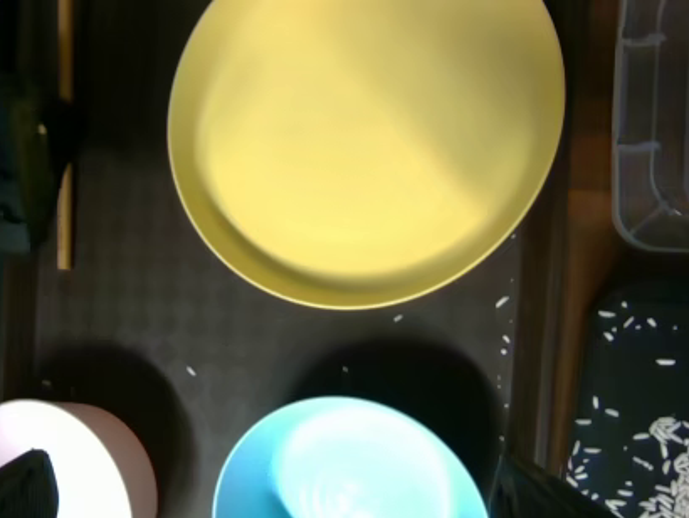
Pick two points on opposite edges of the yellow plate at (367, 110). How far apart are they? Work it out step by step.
Real size ~ 18.1 cm
Opposite edges: (170, 154), (553, 154)
Size in the image = 553 - 170 = 383 px
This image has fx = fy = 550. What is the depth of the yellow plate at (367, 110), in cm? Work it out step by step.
Depth = focal length * real size / size in the image = 550 * 18.1 / 383 = 26.0 cm
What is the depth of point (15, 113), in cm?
19.8
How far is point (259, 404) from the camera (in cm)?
29.0
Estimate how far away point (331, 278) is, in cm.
27.5
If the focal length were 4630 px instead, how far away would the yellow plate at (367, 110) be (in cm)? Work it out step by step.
Depth = focal length * real size / size in the image = 4630 * 18.1 / 383 = 218.8 cm
